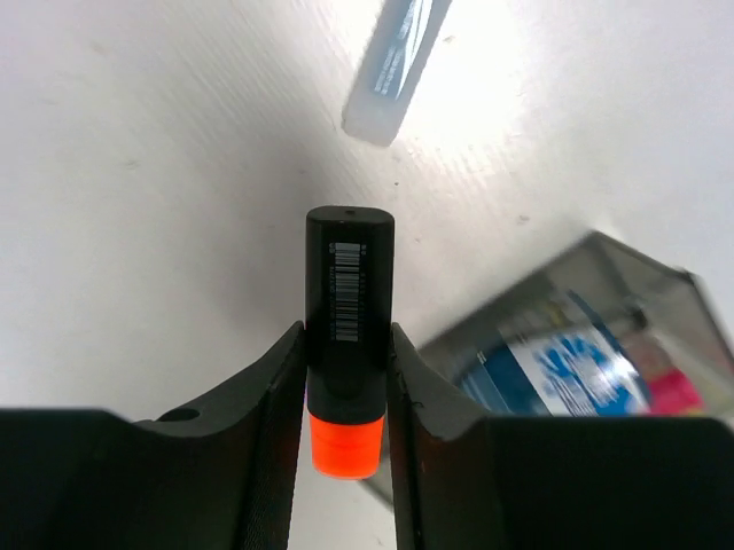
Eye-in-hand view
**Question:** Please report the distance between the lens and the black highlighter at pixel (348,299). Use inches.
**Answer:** 5.2 in

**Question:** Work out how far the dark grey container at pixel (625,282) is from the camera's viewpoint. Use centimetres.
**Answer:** 18.0 cm

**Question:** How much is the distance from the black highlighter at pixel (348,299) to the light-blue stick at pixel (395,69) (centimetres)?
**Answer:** 11.0 cm

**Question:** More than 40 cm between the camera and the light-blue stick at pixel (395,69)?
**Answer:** nope

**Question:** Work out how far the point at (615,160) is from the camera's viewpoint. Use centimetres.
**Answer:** 20.9 cm

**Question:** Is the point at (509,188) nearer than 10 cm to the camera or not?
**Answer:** nope

